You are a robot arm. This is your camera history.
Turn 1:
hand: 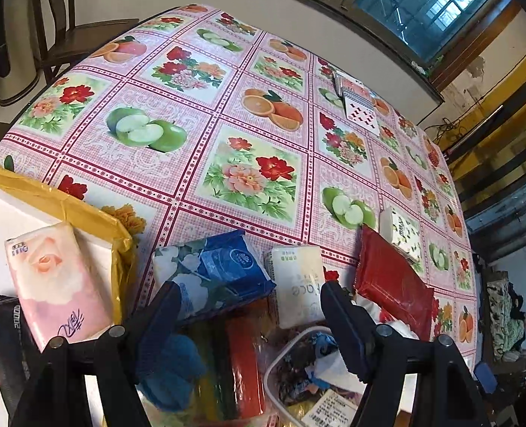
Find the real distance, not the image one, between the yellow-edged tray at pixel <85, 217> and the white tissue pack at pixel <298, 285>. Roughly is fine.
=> 6 in
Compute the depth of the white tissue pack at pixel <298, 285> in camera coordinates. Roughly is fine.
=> 7 in
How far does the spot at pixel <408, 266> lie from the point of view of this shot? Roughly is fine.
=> 9 in
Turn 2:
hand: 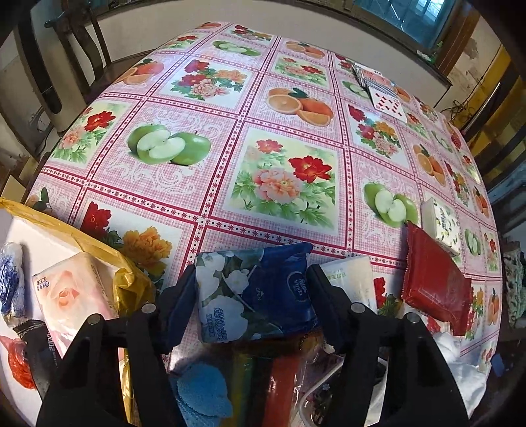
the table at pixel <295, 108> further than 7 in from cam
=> yes
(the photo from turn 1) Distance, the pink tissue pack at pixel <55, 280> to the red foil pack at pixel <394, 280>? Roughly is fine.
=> 12 in
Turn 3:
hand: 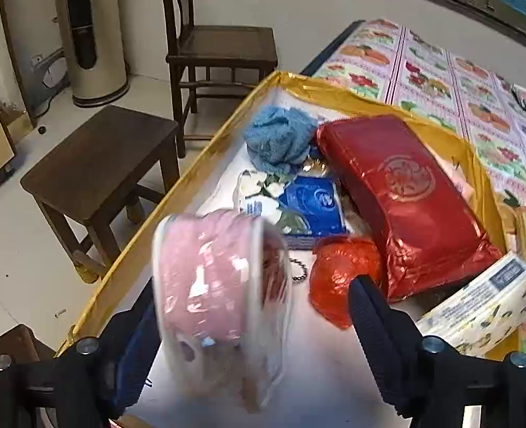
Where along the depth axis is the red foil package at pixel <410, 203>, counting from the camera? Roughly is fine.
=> 7 in
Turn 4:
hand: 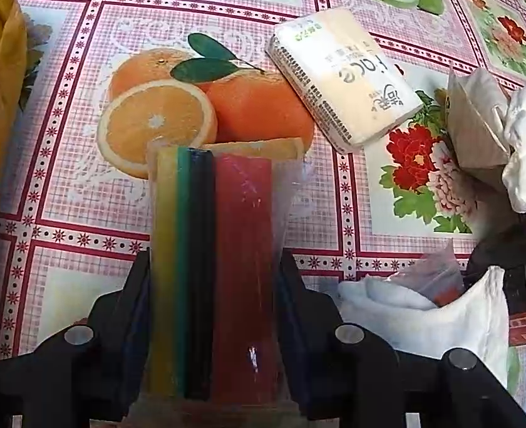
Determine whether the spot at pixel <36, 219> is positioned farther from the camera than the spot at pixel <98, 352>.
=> yes
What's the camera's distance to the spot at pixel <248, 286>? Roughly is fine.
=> 4 in
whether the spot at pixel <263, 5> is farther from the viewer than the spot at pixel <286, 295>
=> yes
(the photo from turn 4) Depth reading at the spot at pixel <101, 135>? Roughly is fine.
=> 6 in
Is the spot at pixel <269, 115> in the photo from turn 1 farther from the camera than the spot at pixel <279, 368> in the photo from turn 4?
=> yes
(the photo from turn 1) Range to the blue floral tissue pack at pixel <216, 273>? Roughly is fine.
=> 6 in
